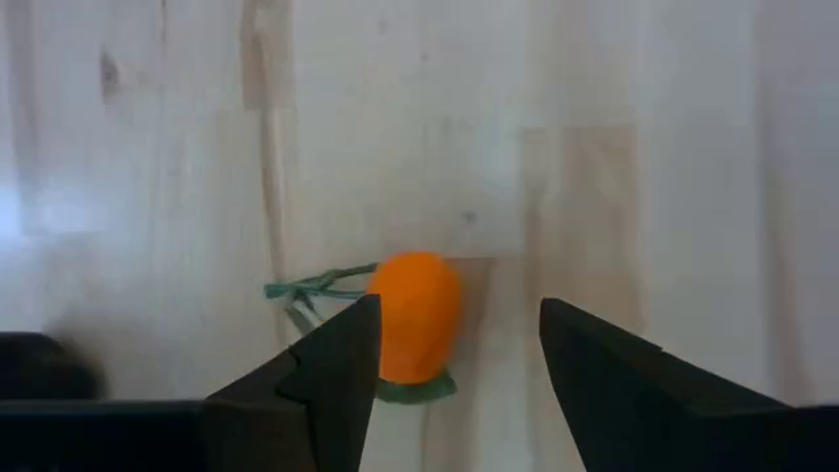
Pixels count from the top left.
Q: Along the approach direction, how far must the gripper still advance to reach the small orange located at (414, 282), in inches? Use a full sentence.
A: Moving straight along its axis, the tool tip reaches the level of the small orange located at (414, 282) after 1.1 inches.
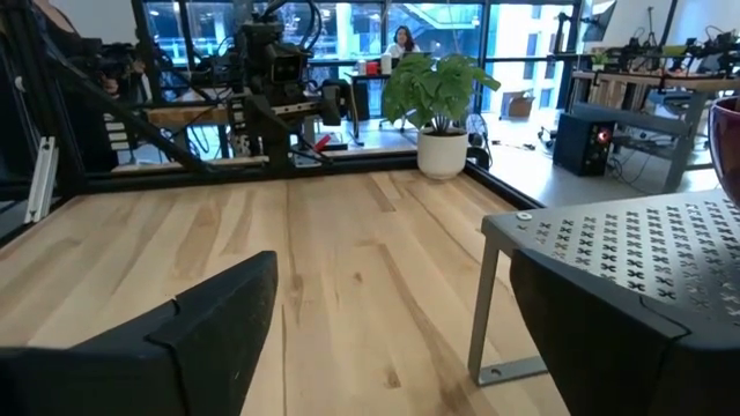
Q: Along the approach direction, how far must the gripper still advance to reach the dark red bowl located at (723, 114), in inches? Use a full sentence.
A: Moving straight along its axis, the tool tip reaches the level of the dark red bowl located at (723, 114) after 3.1 inches.
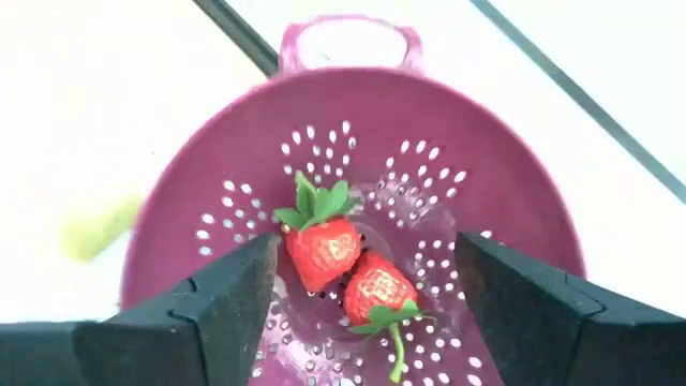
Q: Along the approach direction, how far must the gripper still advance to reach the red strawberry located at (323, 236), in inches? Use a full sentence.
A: Moving straight along its axis, the tool tip reaches the level of the red strawberry located at (323, 236) after 1.8 inches.
